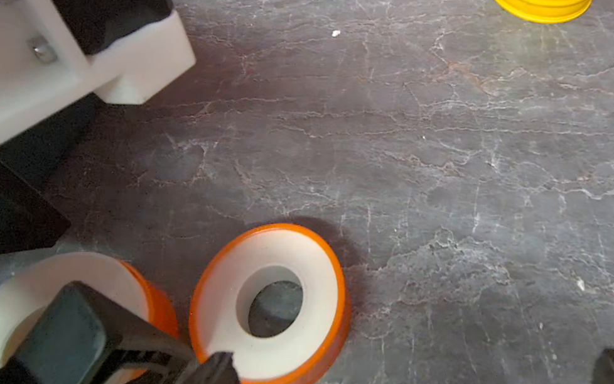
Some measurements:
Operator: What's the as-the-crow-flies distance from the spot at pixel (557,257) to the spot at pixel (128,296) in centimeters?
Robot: 21.0
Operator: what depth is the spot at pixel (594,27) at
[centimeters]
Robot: 28.6
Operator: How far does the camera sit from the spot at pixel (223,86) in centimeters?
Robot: 31.2
